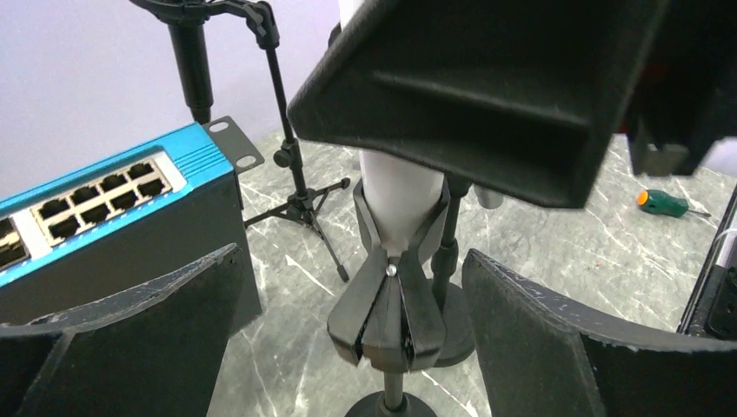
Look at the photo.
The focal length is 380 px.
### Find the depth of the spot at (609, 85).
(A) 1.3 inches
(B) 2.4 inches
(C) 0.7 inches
B

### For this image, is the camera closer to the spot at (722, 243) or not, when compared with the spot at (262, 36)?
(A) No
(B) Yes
A

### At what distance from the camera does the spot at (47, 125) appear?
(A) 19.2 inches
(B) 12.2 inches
A

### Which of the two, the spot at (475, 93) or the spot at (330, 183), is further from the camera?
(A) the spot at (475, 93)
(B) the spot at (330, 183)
B

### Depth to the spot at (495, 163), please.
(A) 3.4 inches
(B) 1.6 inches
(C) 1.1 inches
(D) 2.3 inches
A

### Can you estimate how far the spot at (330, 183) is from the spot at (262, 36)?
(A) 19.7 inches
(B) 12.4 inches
B

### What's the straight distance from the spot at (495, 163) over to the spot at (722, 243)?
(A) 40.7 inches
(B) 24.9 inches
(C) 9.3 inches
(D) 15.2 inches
B

